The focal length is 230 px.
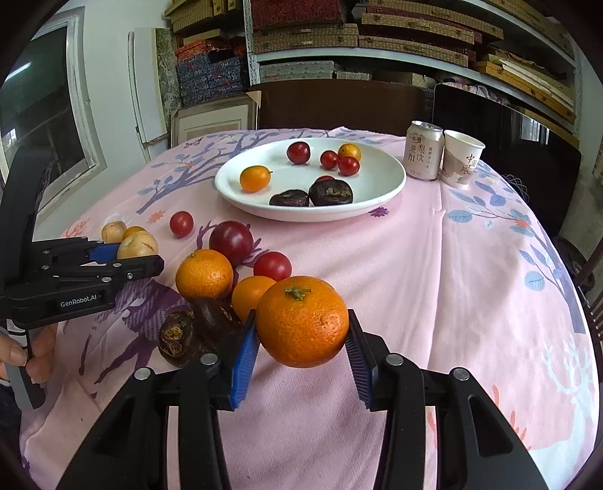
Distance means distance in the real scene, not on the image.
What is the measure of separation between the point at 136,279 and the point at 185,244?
0.310 feet

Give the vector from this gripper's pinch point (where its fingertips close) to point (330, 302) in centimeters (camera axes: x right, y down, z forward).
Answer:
(1.1, -1.7, -2.9)

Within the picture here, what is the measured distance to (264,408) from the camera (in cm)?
12.0

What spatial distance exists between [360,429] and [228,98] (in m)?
1.392

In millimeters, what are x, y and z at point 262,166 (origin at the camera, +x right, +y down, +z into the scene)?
(-52, -116, 277)

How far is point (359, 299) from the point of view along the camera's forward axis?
6.91 inches

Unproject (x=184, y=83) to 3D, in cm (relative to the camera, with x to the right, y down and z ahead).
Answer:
(-79.3, -116.5, 107.4)

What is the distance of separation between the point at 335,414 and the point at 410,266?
0.142 metres

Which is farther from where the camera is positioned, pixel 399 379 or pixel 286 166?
pixel 286 166

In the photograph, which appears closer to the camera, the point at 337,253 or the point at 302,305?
the point at 302,305

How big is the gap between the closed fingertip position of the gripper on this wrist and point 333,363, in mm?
40

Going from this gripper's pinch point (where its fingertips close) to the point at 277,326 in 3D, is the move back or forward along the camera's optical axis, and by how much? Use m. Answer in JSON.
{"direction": "back", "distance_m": 0.036}

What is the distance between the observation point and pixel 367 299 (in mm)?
175

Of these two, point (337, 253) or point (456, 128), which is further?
point (456, 128)

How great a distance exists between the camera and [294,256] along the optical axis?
211 millimetres

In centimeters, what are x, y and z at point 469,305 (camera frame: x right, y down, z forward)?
(13.9, 4.1, 15.5)

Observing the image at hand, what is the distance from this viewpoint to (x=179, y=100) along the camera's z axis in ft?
3.829

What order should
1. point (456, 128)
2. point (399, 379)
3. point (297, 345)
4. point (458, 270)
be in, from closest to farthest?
point (399, 379), point (297, 345), point (458, 270), point (456, 128)

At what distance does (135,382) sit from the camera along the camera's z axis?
0.182ft

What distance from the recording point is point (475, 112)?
0.638 m

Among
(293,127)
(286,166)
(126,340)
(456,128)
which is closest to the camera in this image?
(126,340)

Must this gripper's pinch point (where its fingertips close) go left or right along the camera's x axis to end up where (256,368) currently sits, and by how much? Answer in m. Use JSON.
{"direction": "left", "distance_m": 0.032}

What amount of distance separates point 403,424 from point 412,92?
46.13 inches

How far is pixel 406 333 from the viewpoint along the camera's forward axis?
0.490ft

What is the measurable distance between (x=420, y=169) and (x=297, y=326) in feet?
1.104

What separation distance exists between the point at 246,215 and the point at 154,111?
4.762 feet

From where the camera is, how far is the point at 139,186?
383 millimetres
